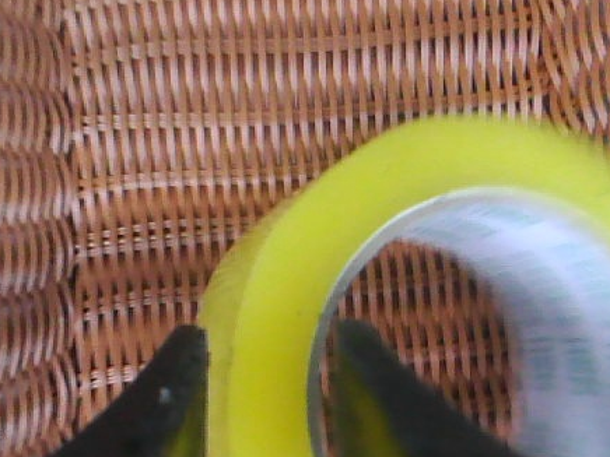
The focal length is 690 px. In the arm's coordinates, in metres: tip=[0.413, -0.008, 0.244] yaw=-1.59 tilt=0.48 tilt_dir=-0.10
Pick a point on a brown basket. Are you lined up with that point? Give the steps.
Brown basket: at (115, 77)
Spot straight below the gripper: (257, 389)
Offset right in the picture ≈ -0.047 m
Offset up in the picture ≈ 0.091 m
Picture right, in the arm's axes = (cos(yaw), sin(yaw)) = (cos(-1.59), sin(-1.59)) = (-0.019, -1.000)
Picture up, in the arm's axes = (-sin(yaw), cos(yaw)) = (1.000, -0.019)
Move = offset right × picture right + offset up × picture up = -0.047 × (-0.019, -1.000) + 0.091 × (1.000, -0.019) = (0.092, 0.045) m
Goal = tip + move = (0.413, -0.008) + (0.092, 0.045) = (0.505, 0.037) m
Distance to move = √(0.092² + 0.045²) = 0.102 m
Lined up (within 0.02 m)? 0.102 ≥ 0.02, so no
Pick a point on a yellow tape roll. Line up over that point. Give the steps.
Yellow tape roll: at (584, 257)
Spot straight below the gripper: (257, 389)
Offset right in the picture ≈ 0.074 m
Offset up in the picture ≈ 0.029 m
Picture right, in the arm's axes = (cos(yaw), sin(yaw)) = (cos(-1.59), sin(-1.59)) = (-0.019, -1.000)
Picture up, in the arm's axes = (-sin(yaw), cos(yaw)) = (1.000, -0.019)
Move = offset right × picture right + offset up × picture up = 0.074 × (-0.019, -1.000) + 0.029 × (1.000, -0.019) = (0.028, -0.075) m
Goal = tip + move = (0.413, -0.008) + (0.028, -0.075) = (0.441, -0.083) m
Distance to move = √(0.028² + (-0.075)²) = 0.080 m
Lined up before the move (within 0.02 m)? 0.080 ≥ 0.02, so no
